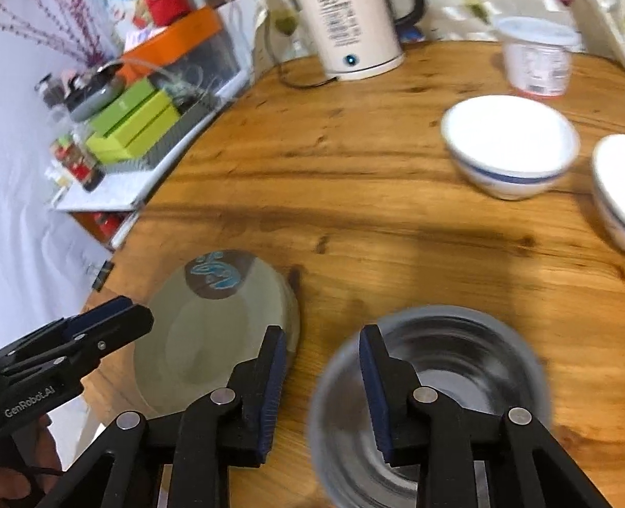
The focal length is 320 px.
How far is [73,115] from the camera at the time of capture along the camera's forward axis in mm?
491

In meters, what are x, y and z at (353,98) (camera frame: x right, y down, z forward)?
(0.059, -0.227, 0.420)

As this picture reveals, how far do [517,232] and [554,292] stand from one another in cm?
5.9

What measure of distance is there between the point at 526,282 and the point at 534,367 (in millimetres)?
83

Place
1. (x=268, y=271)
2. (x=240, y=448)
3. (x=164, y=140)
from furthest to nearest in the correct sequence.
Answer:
(x=164, y=140) → (x=268, y=271) → (x=240, y=448)

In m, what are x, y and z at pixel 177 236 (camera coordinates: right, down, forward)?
(-0.169, -0.022, 0.372)

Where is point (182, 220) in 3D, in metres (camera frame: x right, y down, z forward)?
(-0.171, -0.043, 0.388)

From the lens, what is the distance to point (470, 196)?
25.0 centimetres

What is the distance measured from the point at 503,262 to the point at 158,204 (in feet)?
1.503

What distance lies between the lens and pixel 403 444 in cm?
6.5

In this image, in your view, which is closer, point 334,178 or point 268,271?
point 268,271

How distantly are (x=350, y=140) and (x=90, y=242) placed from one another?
1151mm

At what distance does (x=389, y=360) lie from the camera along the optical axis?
0.312 ft

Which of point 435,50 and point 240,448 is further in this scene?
point 435,50

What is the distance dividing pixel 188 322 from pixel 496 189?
273mm

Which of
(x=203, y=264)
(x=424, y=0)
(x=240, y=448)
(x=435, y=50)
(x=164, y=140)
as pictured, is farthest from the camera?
(x=164, y=140)

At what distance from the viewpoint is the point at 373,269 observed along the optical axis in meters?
0.244

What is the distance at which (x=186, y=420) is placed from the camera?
6.8 centimetres

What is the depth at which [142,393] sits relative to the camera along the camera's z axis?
20.8 cm

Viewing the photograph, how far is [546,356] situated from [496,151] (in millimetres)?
174

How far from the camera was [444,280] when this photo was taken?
0.710 ft

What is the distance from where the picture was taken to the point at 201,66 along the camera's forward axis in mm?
642
